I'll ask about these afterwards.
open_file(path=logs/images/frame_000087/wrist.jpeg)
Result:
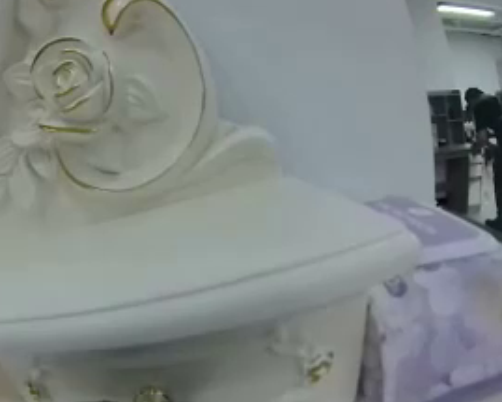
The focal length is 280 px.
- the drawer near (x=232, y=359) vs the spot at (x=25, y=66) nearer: drawer near (x=232, y=359)
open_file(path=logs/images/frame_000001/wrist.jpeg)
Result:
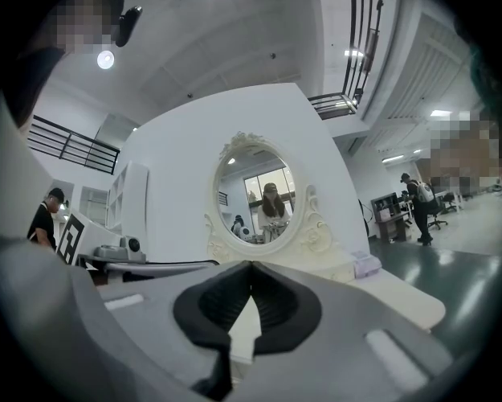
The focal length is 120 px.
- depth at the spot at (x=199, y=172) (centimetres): 83
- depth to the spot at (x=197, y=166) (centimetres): 85
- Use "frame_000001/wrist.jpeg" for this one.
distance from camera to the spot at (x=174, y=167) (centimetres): 97
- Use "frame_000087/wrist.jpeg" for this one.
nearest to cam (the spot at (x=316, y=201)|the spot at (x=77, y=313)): spot at (x=77, y=313)
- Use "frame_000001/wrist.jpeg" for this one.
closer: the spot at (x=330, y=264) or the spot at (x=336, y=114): spot at (x=330, y=264)
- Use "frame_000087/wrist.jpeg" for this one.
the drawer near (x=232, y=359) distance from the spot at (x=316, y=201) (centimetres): 8
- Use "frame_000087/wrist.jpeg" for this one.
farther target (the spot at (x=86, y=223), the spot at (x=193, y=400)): spot at (x=86, y=223)
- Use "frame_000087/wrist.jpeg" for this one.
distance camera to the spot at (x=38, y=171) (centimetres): 17
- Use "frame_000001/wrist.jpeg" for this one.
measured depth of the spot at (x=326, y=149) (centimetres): 57
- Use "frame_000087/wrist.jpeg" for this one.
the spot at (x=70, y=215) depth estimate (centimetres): 19
